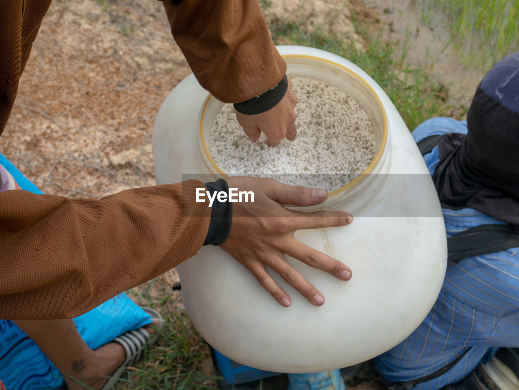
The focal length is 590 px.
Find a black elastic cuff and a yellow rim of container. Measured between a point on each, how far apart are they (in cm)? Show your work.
Black elastic cuff: at (219, 215), depth ≈ 77.1 cm
Yellow rim of container: at (352, 182), depth ≈ 77.8 cm
Offset across the image ≈ 18.1 cm
Depth offset = 77.8 - 77.1 = 0.7 cm
Total distance = sqrt(offset across the image^2 + depth offset^2) = sqrt(18.1^2 + 0.7^2) = 18.1 cm
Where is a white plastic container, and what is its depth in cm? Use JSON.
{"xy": [366, 246], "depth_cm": 81.1}
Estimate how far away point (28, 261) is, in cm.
62.9
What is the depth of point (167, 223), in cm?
72.0
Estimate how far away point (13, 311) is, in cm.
64.5
